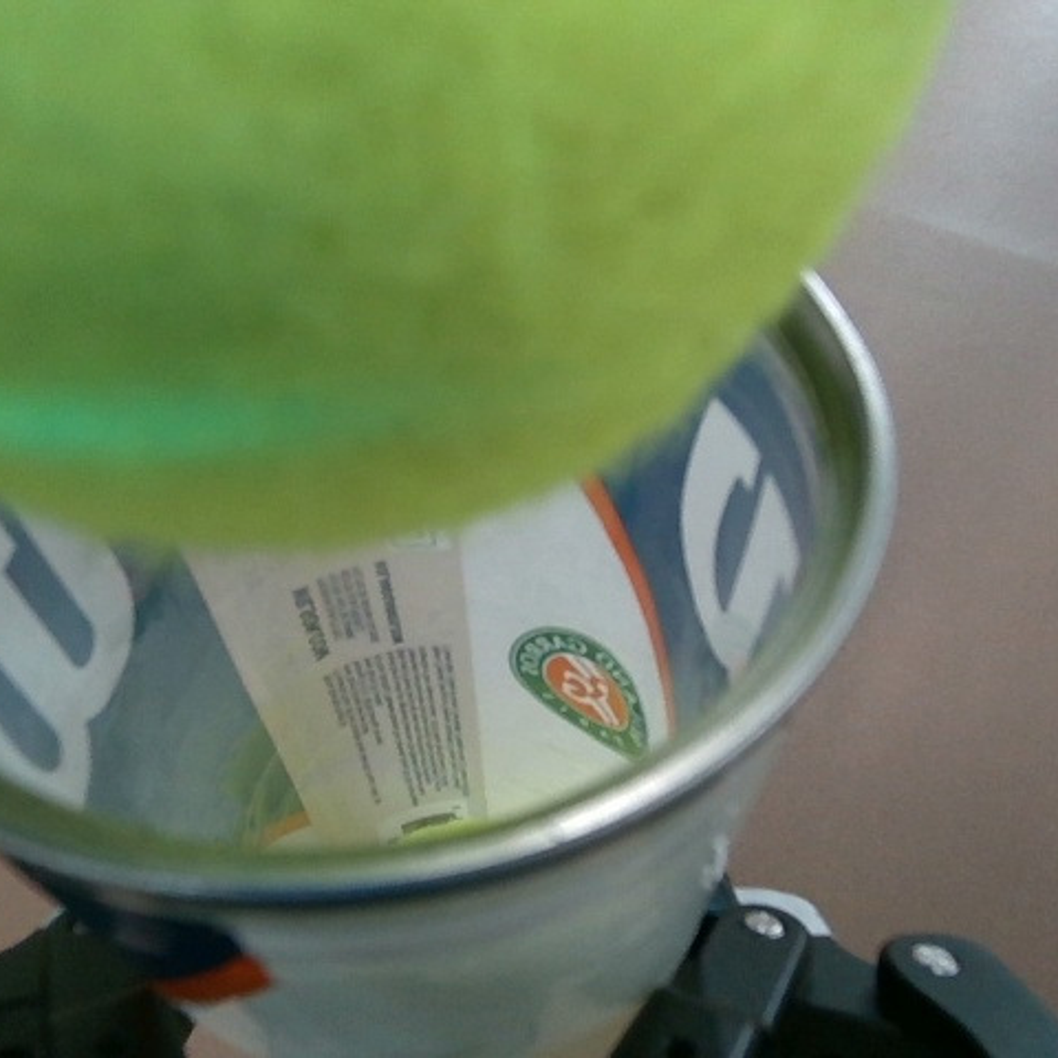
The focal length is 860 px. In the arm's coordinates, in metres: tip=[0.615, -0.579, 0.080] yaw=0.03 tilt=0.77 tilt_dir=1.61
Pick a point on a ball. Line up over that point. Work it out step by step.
Ball: pixel (342, 245)
Where the gripper would land: (472, 955)
Gap right in the picture ≈ -0.003 m
Gap up in the picture ≈ 0.024 m
Picture right, in the arm's axes = (cos(yaw), sin(yaw)) = (cos(0.03), sin(0.03)) = (1.000, 0.030)
Picture up, in the arm's axes = (-sin(yaw), cos(yaw)) = (-0.030, 1.000)
Move = gap right × picture right + gap up × picture up = -0.003 × (1.000, 0.030) + 0.024 × (-0.030, 1.000) = (-0.004, 0.024) m
New position = tip + move = (0.615, -0.579) + (-0.004, 0.024) = (0.611, -0.555) m
Length of the move = √((-0.004)² + 0.024²) = 0.024 m
Lined up to begin with (within 0.02 m)? 0.024 ≥ 0.02, so no
